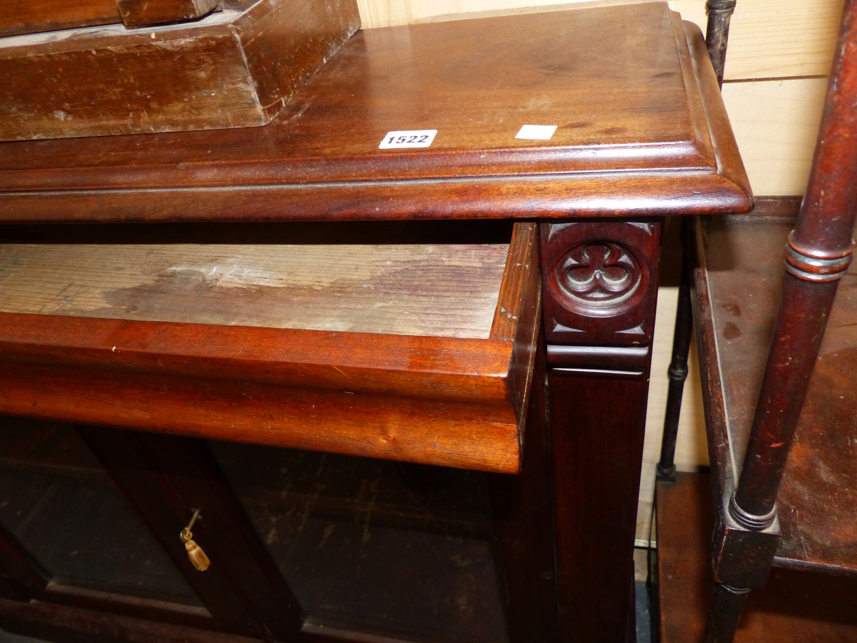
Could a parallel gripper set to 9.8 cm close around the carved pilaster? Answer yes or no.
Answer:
Yes.
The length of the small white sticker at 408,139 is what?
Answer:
3.7 cm.
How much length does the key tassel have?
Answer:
5.9 cm.
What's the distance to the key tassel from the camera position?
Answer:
88.2 cm.
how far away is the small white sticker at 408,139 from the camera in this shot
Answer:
58.0 cm.
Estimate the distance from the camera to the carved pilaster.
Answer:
60.6 cm.
